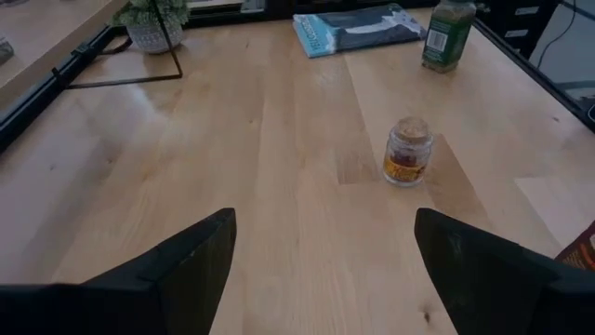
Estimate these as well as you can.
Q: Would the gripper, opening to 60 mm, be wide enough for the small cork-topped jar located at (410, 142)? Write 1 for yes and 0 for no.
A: 1
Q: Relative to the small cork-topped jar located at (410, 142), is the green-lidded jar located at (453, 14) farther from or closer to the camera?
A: farther
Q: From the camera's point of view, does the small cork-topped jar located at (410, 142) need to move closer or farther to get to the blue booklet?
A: farther
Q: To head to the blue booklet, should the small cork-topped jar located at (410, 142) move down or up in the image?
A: up
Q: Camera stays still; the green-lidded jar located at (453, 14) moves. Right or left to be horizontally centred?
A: left
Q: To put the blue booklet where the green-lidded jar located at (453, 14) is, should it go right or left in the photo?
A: right
